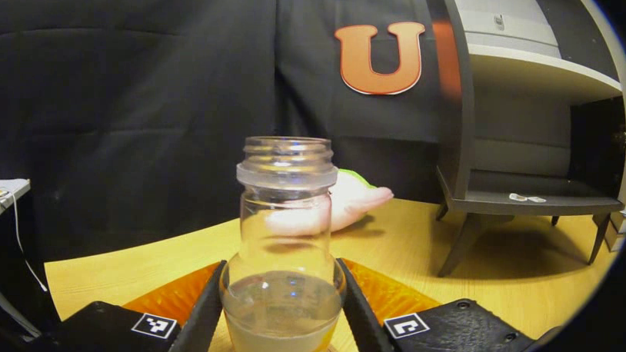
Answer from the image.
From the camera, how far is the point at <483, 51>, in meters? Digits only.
0.202
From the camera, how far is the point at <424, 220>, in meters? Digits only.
0.559
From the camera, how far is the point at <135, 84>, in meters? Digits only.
0.564
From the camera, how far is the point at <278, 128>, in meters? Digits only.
0.941
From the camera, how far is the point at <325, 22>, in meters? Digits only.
0.773
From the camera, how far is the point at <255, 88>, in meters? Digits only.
0.867
